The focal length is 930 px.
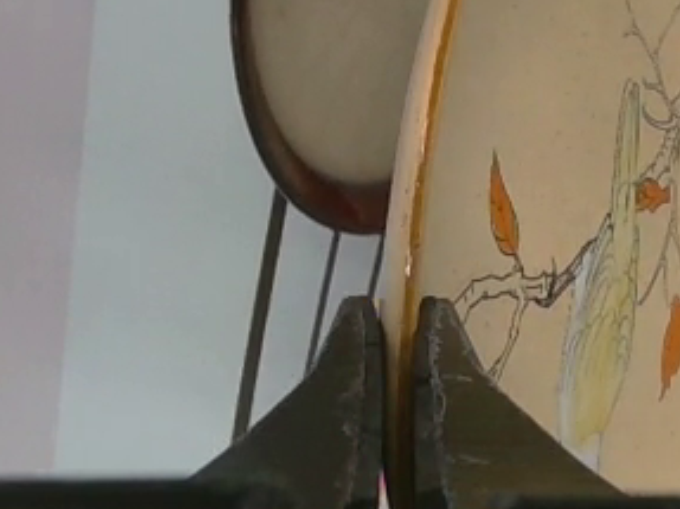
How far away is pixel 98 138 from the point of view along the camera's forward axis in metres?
0.580

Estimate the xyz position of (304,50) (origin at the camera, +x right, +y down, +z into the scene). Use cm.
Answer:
(-1.1, -6.7, 29.9)

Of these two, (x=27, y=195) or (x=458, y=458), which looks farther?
(x=27, y=195)

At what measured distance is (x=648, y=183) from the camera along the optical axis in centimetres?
22.9

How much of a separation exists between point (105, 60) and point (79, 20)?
0.092ft

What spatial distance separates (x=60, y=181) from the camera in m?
0.584

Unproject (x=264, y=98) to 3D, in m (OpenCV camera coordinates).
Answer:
(-0.023, -0.050, 0.287)

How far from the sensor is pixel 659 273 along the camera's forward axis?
23.8 centimetres

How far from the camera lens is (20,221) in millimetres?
567

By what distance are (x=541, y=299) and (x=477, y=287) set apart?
2.6 centimetres

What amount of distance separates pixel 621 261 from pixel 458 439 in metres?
0.144

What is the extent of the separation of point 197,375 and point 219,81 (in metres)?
0.173

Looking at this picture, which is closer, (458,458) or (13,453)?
(458,458)

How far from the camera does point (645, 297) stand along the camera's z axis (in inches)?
9.13

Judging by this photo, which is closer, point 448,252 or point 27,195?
point 448,252

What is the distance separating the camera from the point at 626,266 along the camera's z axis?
0.222 metres

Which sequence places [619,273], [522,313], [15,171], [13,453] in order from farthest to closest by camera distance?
[13,453] > [15,171] > [619,273] > [522,313]

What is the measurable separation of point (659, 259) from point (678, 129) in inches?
1.41

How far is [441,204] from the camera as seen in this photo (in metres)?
0.160

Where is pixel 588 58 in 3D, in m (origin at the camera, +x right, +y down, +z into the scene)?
(0.056, -0.044, 0.200)

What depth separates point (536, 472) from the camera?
80mm

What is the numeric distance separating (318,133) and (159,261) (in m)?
0.269

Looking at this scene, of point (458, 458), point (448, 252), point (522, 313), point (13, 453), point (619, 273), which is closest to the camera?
point (458, 458)
